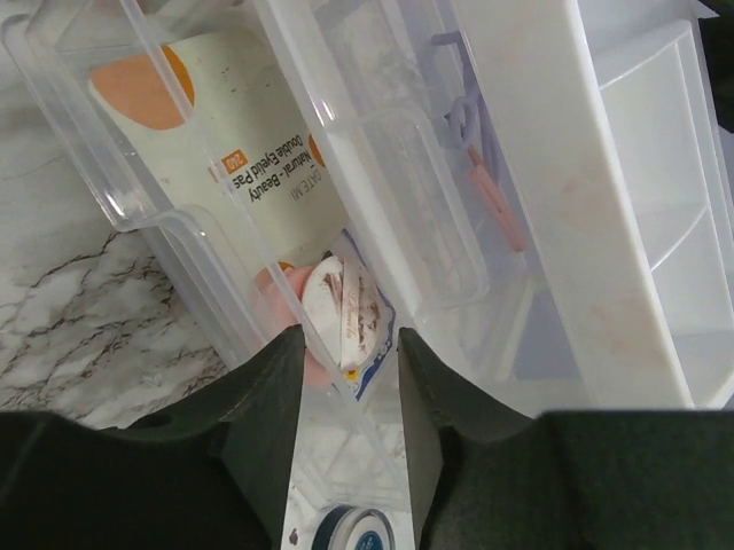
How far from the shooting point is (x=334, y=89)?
165 mm

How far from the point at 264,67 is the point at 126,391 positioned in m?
0.17

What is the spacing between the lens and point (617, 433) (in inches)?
1.32

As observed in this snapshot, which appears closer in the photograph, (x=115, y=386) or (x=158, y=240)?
(x=115, y=386)

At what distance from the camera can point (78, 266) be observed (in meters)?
0.21

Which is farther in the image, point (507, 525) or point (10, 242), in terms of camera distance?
point (10, 242)

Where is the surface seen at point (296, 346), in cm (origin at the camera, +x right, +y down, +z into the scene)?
(-2.2, 1.9, 13.2)

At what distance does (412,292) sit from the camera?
0.19 m

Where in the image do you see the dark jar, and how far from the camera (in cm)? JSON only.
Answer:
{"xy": [350, 528], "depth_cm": 29.7}

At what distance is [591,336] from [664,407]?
3.5cm

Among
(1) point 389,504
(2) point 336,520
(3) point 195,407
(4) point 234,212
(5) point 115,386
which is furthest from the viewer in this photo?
(1) point 389,504

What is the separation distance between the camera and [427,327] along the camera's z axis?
0.635ft

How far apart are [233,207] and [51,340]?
0.10 metres

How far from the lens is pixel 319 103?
6.41 inches

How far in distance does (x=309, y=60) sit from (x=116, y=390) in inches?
6.99

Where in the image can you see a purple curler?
(461, 112)

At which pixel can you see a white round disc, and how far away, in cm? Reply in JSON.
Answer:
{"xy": [342, 312], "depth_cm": 21.6}

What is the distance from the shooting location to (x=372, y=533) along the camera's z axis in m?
0.31

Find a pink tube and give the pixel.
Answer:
(498, 212)

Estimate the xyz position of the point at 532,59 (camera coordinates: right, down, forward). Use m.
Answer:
(0.045, -0.062, 0.124)

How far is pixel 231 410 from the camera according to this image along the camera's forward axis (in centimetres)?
8.0
